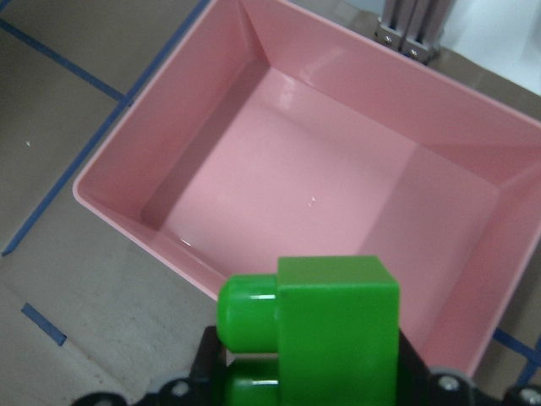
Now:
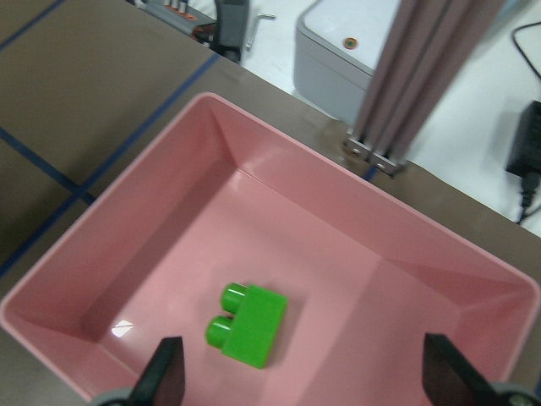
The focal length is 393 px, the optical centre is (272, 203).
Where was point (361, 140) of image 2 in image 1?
[392, 26]
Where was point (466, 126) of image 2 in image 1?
[507, 14]
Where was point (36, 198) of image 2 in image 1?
[87, 109]
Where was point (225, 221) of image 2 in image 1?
[263, 118]
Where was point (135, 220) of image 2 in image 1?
[181, 118]
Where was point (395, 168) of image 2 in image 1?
[428, 55]
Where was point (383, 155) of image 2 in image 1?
[415, 39]
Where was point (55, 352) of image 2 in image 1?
[125, 227]
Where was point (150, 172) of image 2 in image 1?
[191, 68]
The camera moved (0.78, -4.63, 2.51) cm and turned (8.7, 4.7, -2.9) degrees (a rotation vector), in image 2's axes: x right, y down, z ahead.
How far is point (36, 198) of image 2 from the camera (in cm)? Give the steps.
Match in image 1: (87, 109)
Lens distortion: small
Without the rotation = (87, 109) rotated by (-8.7, -4.7, 2.9) degrees = (55, 158)
Parallax in y = 158 - 198 = -40 px
Pixels from centre = 158 - 203 = -45 px
Depth = (focal length · move down - pixels from centre · move ahead) / parallax = (393 · (-4.63) - (-45) · 2.51) / (-40) = (-1819.59 - (-112.95)) / (-40) = -1706.64 / (-40) = 42.7 cm
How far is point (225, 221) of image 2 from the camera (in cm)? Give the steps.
Match in image 1: (263, 118)
Lens distortion: small
Without the rotation = (263, 118) rotated by (-8.7, -4.7, 2.9) degrees = (234, 178)
Parallax in y = 178 - 221 = -43 px
Pixels from centre = 178 - 203 = -25 px
Depth = (focal length · move down - pixels from centre · move ahead) / parallax = (393 · (-4.63) - (-25) · 2.51) / (-43) = (-1819.59 - (-62.75)) / (-43) = -1756.84 / (-43) = 40.9 cm
